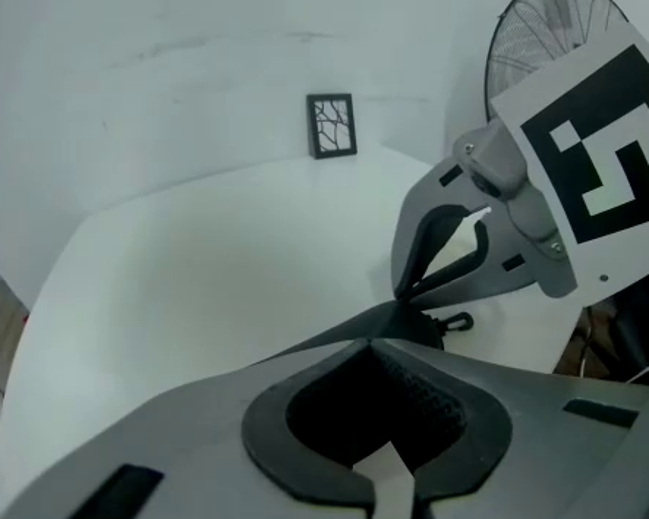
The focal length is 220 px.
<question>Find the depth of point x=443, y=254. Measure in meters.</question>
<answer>About 0.245 m.</answer>
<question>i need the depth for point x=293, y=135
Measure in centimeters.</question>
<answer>About 48.2 cm.</answer>
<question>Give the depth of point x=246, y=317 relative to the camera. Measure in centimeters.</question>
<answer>About 20.9 cm.</answer>
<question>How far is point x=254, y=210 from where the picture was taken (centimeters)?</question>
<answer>About 34.5 cm.</answer>
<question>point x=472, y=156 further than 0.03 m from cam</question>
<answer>Yes.</answer>
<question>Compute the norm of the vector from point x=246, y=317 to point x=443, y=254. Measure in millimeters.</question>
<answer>About 228 mm.</answer>
